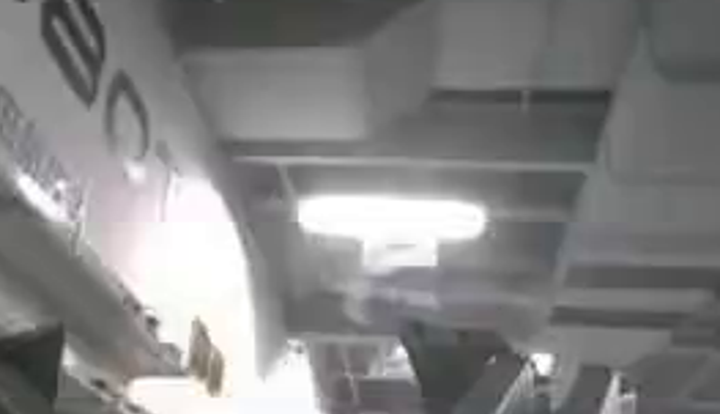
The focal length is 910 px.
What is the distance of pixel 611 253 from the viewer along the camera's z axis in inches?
302.83

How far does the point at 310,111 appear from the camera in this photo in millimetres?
5821

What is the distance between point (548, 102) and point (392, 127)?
42.73 inches

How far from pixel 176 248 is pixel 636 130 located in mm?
2890

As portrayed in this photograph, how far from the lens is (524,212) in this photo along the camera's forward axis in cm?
726.6

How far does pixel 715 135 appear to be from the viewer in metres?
5.901

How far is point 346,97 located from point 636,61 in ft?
5.428

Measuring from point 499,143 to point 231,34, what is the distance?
87.42 inches

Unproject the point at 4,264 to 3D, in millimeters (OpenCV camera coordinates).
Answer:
(-1181, 196, 2888)

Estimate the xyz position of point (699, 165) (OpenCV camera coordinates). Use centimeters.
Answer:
(213.7, -28.3, 628.4)

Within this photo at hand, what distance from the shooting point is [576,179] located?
7058mm

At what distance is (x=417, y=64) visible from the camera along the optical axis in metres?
5.847

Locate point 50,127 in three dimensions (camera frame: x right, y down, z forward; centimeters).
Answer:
(-120.6, -30.5, 338.7)

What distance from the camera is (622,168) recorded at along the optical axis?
634.5 cm

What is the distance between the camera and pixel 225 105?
5.817 m

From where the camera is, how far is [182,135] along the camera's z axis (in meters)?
5.272
